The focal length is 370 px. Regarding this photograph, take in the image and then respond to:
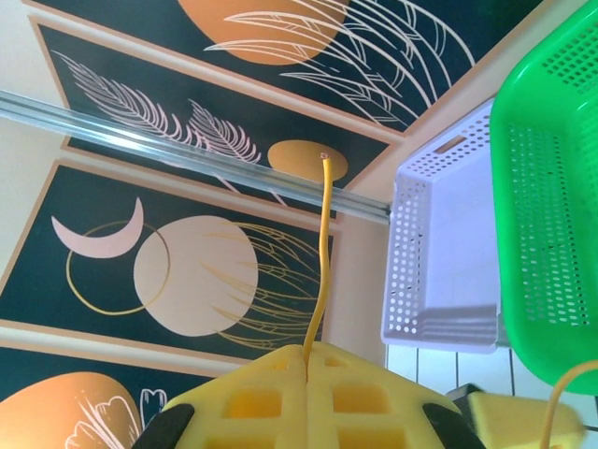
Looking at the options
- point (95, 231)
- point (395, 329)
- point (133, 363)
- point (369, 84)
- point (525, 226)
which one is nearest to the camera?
point (525, 226)

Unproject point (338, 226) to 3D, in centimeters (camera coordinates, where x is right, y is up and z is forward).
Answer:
(9.8, 0.4, 90.6)

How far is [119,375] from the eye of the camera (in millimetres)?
666

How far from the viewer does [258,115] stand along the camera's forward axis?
0.68 metres

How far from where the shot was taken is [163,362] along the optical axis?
695 millimetres

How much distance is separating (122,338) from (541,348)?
66.0 centimetres

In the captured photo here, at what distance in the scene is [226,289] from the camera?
0.78 m

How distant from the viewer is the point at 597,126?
0.43 m

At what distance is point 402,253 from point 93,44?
2.037 feet

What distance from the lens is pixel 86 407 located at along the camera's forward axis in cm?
63.5

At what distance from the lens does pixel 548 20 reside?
1.429ft

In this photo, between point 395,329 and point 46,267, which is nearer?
point 395,329

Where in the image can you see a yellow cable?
(322, 253)

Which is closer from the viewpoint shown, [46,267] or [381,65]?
[381,65]

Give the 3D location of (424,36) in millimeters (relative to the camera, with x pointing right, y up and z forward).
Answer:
(166, 253, 482)

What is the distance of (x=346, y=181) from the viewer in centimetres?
86.1

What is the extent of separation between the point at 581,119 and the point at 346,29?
317mm

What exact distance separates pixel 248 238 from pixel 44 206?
404 mm
